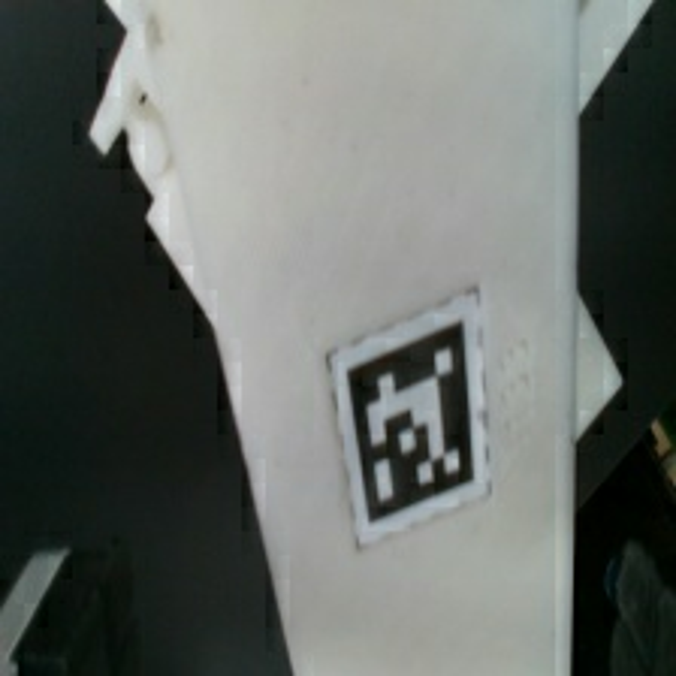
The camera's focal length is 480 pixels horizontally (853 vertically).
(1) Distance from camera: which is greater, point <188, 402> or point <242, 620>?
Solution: point <242, 620>
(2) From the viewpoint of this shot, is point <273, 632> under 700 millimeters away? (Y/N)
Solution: Y
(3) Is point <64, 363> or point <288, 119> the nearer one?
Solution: point <288, 119>
